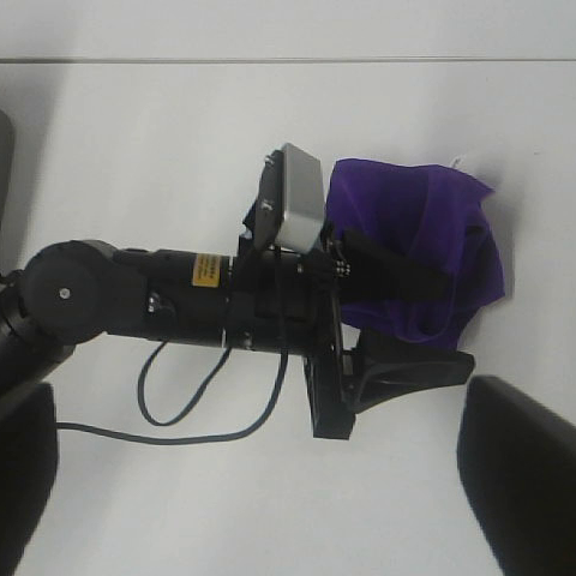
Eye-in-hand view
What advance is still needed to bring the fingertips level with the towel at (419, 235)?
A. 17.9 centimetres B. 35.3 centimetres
B

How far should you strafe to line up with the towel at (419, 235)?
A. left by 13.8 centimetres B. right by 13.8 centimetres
B

